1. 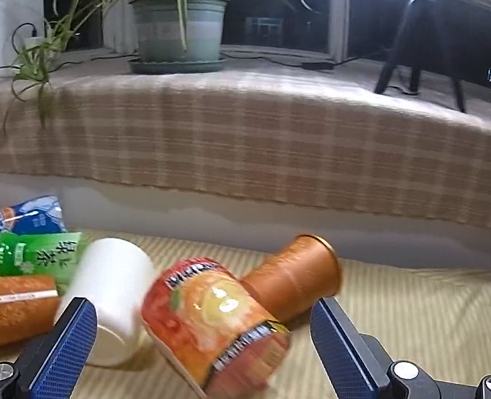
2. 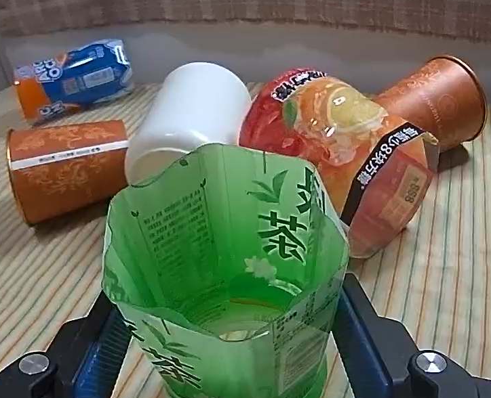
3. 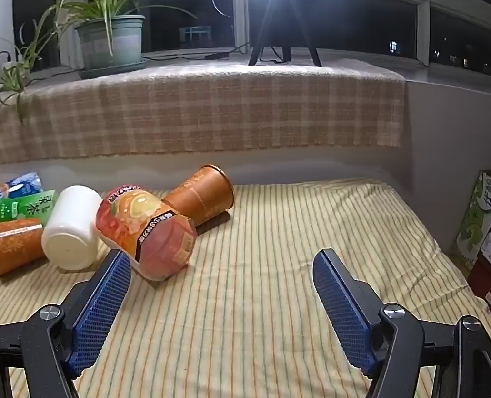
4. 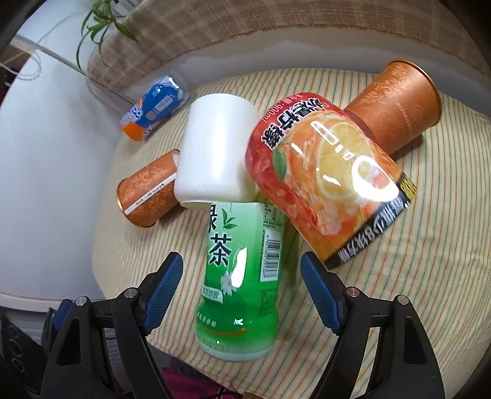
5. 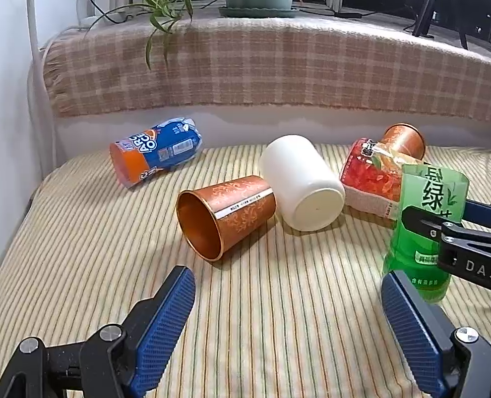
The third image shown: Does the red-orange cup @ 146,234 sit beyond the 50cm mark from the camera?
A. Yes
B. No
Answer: B.
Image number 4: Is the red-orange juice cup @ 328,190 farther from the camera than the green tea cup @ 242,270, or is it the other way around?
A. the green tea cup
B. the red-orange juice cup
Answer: A.
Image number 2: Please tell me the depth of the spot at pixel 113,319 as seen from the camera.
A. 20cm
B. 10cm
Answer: B.
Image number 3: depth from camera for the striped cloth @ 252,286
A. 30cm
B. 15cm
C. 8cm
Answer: A.
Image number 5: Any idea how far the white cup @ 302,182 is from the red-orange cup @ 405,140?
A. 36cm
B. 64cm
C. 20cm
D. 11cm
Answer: C.
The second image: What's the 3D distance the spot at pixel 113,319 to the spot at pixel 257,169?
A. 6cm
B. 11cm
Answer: A.
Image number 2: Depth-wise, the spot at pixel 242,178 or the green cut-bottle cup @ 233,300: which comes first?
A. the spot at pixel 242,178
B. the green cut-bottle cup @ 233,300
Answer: A.
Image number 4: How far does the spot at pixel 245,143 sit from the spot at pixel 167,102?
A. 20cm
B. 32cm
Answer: A.
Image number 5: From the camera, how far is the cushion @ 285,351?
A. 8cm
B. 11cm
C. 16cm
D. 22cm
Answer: D.
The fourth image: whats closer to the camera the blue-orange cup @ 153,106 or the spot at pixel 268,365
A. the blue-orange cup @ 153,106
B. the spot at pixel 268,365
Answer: B.
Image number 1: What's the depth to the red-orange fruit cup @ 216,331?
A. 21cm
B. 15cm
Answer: A.
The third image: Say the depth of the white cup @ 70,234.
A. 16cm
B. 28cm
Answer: B.
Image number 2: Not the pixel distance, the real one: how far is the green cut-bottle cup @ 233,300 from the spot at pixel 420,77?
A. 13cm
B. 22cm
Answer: B.
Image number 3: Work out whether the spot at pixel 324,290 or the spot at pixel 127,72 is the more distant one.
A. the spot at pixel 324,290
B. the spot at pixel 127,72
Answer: B.
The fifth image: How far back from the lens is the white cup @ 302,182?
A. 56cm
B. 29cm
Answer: B.
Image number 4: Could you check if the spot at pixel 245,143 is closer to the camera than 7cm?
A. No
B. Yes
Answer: A.
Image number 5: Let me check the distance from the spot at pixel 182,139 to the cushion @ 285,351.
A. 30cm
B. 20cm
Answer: A.
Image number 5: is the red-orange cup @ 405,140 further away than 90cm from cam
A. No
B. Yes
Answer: A.
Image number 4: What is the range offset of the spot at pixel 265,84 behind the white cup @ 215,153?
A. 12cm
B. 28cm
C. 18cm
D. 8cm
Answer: D.
